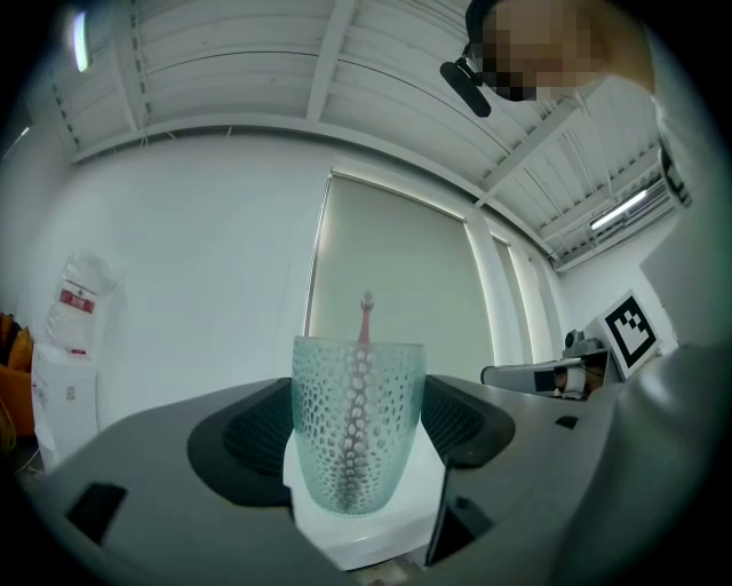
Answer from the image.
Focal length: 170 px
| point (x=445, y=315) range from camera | 1.2 m |
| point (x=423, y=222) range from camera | 1.5 m |
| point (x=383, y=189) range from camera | 1.5 m |
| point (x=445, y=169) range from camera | 1.4 m |
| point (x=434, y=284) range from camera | 1.3 m |
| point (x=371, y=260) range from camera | 1.1 m |
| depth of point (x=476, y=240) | 1.7 m |
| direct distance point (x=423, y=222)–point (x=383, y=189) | 0.5 m |
